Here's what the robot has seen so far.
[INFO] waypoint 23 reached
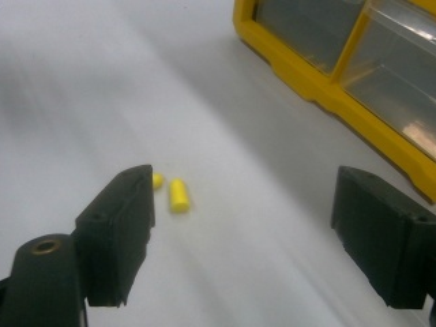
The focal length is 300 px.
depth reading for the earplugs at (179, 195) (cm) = 20.0
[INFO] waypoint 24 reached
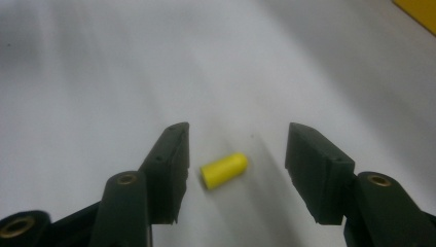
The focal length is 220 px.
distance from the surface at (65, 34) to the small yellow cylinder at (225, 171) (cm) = 16.3
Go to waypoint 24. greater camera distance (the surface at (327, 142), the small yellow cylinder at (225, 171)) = small yellow cylinder at (225, 171)
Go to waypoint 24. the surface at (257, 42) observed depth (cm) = 15.8
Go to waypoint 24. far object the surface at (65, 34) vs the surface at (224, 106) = surface at (65, 34)
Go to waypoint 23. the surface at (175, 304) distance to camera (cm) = 17.1
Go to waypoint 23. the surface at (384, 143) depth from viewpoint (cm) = 23.6
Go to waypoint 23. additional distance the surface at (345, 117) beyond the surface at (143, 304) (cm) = 8.8
